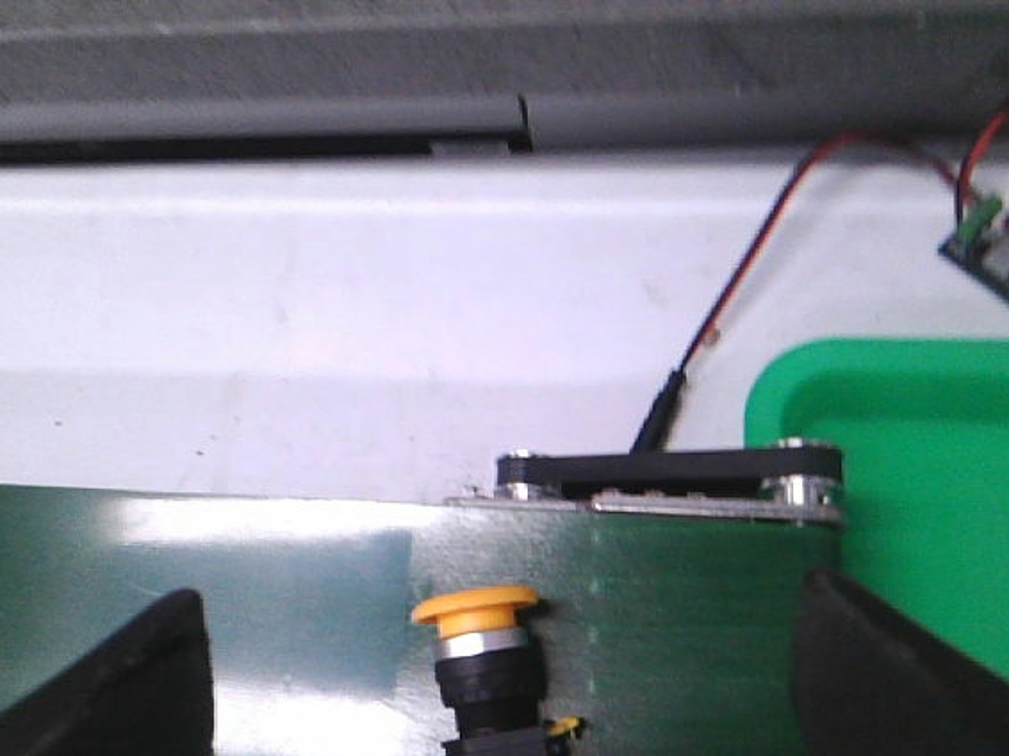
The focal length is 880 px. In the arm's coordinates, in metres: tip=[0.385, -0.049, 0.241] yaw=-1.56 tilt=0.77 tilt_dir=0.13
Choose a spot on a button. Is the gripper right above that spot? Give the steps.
Button: at (485, 705)
Going straight down, the gripper lands at: (575, 725)
Gap right in the picture: about -0.025 m
Gap up in the picture: about 0.005 m
Picture right, in the arm's axes = (cos(yaw), sin(yaw)) = (cos(-1.56), sin(-1.56)) = (0.011, -1.000)
Picture up, in the arm's axes = (-sin(yaw), cos(yaw)) = (1.000, 0.011)
Move = gap right * picture right + gap up * picture up = -0.025 * (0.011, -1.000) + 0.005 * (1.000, 0.011) = (0.005, 0.025) m
Target = tip + move = (0.385, -0.049) + (0.005, 0.025) = (0.390, -0.024) m
Length of the move = sqrt(0.005^2 + 0.025^2) = 0.025 m
Lined up (within 0.02 m)? 0.025 >= 0.02, so no
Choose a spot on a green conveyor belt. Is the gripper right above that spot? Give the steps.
Green conveyor belt: at (287, 715)
Going straight down, the gripper lands at: (575, 725)
Gap right in the picture: about -0.090 m
Gap up in the picture: about 0.005 m
Picture right, in the arm's axes = (cos(yaw), sin(yaw)) = (cos(-1.56), sin(-1.56)) = (0.011, -1.000)
Picture up, in the arm's axes = (-sin(yaw), cos(yaw)) = (1.000, 0.011)
Move = gap right * picture right + gap up * picture up = -0.090 * (0.011, -1.000) + 0.005 * (1.000, 0.011) = (0.004, 0.090) m
Target = tip + move = (0.385, -0.049) + (0.004, 0.090) = (0.389, 0.041) m
Length of the move = sqrt(0.004^2 + 0.090^2) = 0.090 m
Lined up (within 0.02 m)? 0.090 >= 0.02, so no
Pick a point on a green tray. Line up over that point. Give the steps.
Green tray: at (945, 484)
Going straight down, the gripper lands at: (575, 725)
Gap right in the picture: about 0.142 m
Gap up in the picture: about 0.088 m
Picture right, in the arm's axes = (cos(yaw), sin(yaw)) = (cos(-1.56), sin(-1.56)) = (0.011, -1.000)
Picture up, in the arm's axes = (-sin(yaw), cos(yaw)) = (1.000, 0.011)
Move = gap right * picture right + gap up * picture up = 0.142 * (0.011, -1.000) + 0.088 * (1.000, 0.011) = (0.090, -0.141) m
Target = tip + move = (0.385, -0.049) + (0.090, -0.141) = (0.475, -0.190) m
Length of the move = sqrt(0.090^2 + (-0.141)^2) = 0.167 m
Already lined up (within 0.02 m)? 0.167 >= 0.02, so no
